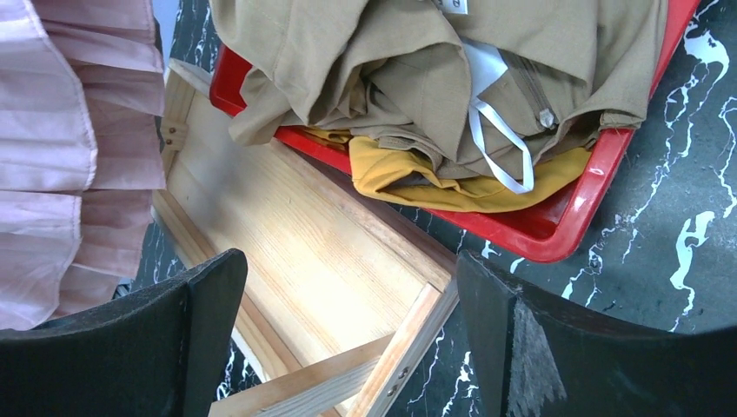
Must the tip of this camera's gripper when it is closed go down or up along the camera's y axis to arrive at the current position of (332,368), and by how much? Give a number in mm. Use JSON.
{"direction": "down", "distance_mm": 95}

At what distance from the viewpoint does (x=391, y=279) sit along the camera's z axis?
0.37 m

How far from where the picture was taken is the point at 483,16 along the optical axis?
196 mm

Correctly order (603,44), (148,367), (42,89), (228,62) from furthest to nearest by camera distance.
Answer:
1. (228,62)
2. (42,89)
3. (603,44)
4. (148,367)

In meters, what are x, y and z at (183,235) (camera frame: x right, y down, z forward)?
(-0.285, 0.036, 0.576)

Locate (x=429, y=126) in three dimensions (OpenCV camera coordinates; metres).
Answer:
(0.040, -0.057, 0.248)

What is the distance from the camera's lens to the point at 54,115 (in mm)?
314

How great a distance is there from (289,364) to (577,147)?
365 millimetres

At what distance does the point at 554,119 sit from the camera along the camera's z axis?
0.22 meters

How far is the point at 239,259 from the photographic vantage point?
141 millimetres

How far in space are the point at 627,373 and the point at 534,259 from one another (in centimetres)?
18.0

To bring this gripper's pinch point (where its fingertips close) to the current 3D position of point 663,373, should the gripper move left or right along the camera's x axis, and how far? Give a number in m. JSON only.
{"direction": "right", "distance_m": 0.047}

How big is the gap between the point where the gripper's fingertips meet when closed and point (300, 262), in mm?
316

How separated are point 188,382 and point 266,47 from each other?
20.8 centimetres

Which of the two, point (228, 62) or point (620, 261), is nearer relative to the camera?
point (620, 261)

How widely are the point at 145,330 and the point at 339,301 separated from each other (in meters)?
0.34

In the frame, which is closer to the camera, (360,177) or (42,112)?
(360,177)

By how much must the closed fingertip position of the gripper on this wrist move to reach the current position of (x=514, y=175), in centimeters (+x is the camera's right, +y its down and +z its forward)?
(10.3, -4.1, 9.6)

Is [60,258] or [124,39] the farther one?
[60,258]

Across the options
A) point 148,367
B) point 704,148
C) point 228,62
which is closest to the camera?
point 148,367

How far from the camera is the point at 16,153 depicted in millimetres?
304

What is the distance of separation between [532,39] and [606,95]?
0.155 ft

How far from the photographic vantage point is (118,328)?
73 mm

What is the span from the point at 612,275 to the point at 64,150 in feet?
1.49

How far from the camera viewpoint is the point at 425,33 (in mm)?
198

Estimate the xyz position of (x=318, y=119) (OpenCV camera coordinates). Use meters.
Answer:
(-0.039, -0.071, 0.287)

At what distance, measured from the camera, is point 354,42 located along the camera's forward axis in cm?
20.6
